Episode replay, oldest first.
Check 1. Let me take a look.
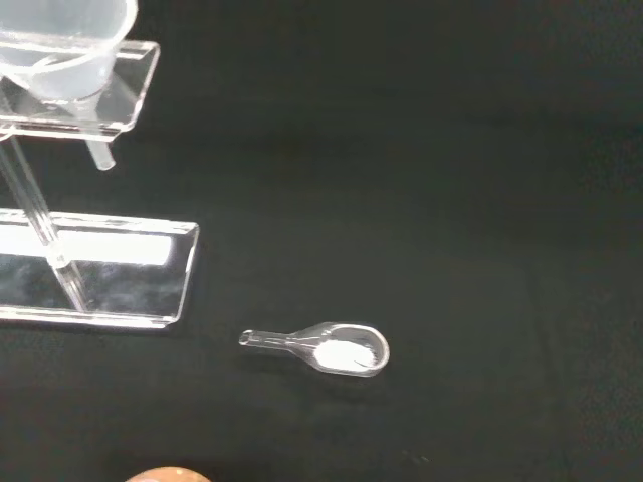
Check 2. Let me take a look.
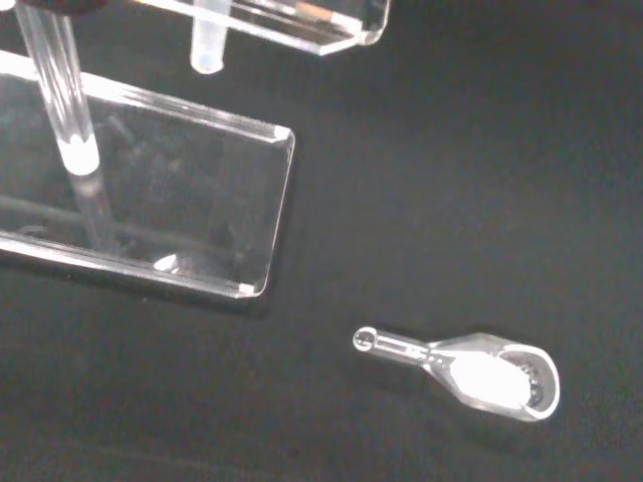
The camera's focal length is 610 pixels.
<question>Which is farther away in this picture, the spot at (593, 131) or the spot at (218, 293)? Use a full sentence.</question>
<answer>Between the spot at (593, 131) and the spot at (218, 293), the greater distance from the camera belongs to the spot at (593, 131).</answer>
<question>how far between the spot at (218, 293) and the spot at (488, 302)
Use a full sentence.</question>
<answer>The spot at (488, 302) lies at a distance from the spot at (218, 293) of about 0.145 metres.</answer>
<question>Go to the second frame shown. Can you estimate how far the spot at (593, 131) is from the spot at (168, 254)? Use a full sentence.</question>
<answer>The vector from the spot at (168, 254) to the spot at (593, 131) has a length of 0.276 metres.</answer>
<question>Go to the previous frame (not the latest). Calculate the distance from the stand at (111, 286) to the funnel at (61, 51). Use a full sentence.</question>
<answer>The funnel at (61, 51) lies at a distance from the stand at (111, 286) of about 0.194 metres.</answer>
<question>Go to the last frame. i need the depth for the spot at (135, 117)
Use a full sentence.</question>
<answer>From where the picture was taken, the spot at (135, 117) is about 0.322 metres away.</answer>
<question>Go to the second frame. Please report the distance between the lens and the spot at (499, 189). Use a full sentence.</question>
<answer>The spot at (499, 189) lies at roughly 0.363 metres from the camera.</answer>
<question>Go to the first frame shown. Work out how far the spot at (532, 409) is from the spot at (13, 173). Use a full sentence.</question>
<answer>The distance from the spot at (532, 409) to the spot at (13, 173) is 0.383 metres.</answer>
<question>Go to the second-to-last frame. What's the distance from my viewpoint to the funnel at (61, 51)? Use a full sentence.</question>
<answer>The funnel at (61, 51) has a depth from the camera of 0.344 metres.</answer>
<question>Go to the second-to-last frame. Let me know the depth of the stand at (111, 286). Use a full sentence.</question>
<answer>The camera sees the stand at (111, 286) at a depth of 0.476 metres.</answer>
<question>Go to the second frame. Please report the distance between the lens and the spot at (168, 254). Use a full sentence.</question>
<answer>The spot at (168, 254) has a depth from the camera of 0.302 metres.</answer>
